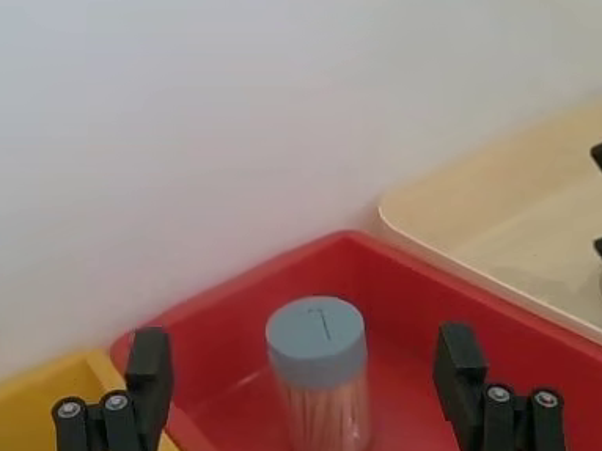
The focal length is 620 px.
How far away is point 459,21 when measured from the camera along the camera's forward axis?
0.472 meters

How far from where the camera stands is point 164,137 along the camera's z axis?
0.357 meters

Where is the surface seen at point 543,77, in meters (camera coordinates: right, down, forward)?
(0.210, -0.127, 0.554)

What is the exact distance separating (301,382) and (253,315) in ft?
0.327

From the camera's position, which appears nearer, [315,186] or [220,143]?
[220,143]

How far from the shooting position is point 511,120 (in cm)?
54.3

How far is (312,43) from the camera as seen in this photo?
0.401 m

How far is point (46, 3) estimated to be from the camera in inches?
11.88

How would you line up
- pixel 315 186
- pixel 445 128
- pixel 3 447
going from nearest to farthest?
1. pixel 3 447
2. pixel 315 186
3. pixel 445 128

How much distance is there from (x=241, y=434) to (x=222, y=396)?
0.037 m

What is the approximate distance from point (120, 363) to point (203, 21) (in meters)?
0.197

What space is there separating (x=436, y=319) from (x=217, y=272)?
14.3 centimetres

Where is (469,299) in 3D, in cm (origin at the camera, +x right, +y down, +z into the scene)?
(9.8, 4.4, 36.1)

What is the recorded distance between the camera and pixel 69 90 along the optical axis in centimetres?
31.9

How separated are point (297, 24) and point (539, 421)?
306 mm

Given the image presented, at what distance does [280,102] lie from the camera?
15.66 inches

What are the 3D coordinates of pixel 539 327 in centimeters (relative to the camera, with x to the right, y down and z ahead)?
(12.7, 5.4, 32.7)

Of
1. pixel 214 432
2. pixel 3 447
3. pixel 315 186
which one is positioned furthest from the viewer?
pixel 315 186

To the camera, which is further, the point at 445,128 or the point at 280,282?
the point at 445,128

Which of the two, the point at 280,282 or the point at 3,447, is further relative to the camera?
the point at 280,282

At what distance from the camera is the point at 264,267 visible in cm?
41.5

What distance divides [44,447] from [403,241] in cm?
26.0

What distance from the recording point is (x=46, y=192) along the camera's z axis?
326mm
